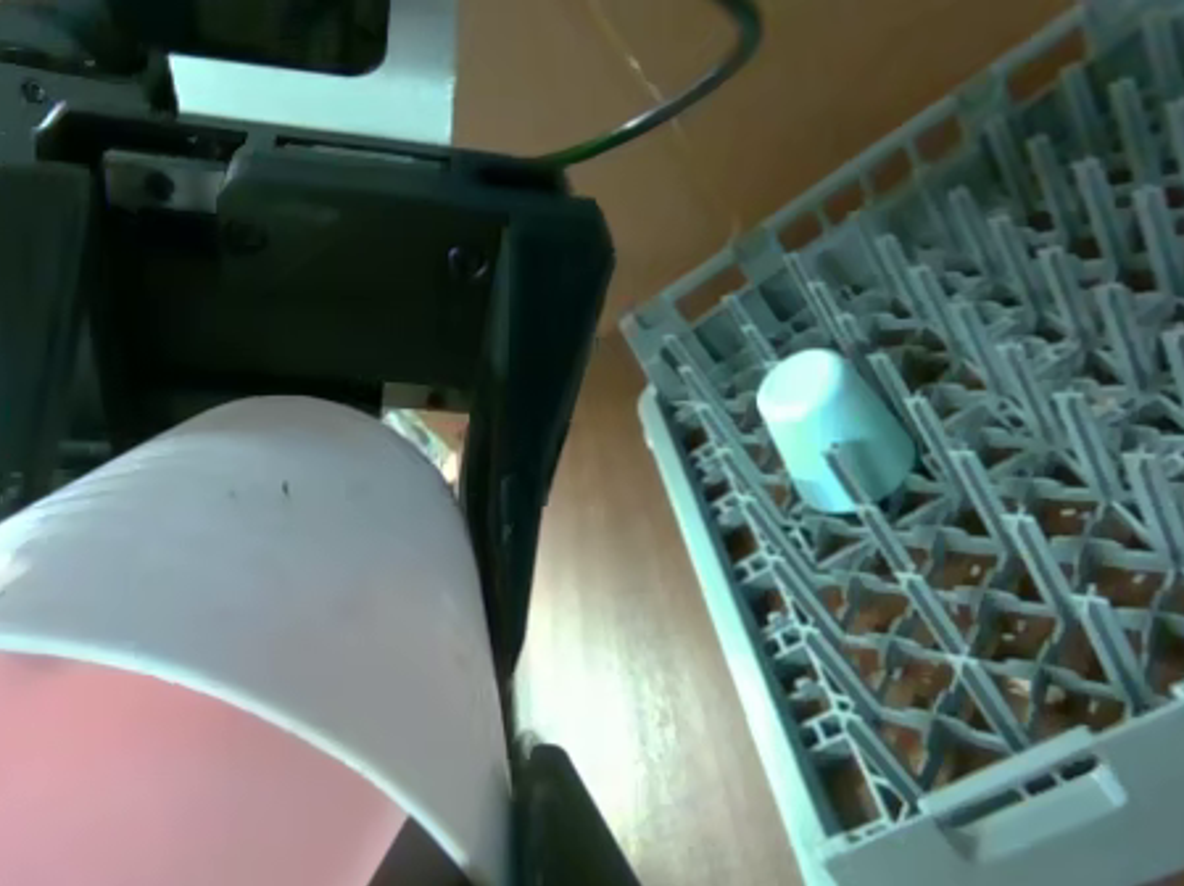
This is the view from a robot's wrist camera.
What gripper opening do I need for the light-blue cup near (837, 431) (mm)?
Somewhere near 69 mm.
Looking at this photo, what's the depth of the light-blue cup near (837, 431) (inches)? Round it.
Its depth is about 20 in.
